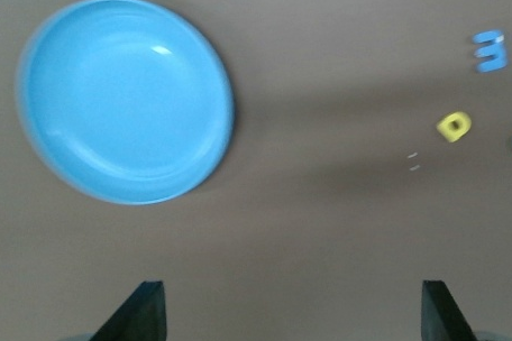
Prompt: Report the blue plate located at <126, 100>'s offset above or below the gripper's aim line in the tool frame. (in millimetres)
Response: up: 64

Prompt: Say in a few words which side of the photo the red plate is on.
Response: The plate is blue, on the left.

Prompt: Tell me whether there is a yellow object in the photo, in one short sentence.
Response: Yes, there is a yellow object in the photo.

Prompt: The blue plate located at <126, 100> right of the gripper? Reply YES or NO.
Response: NO.

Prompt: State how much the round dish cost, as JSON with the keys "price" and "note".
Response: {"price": null, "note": "The photo doesn't show what the dish cost."}

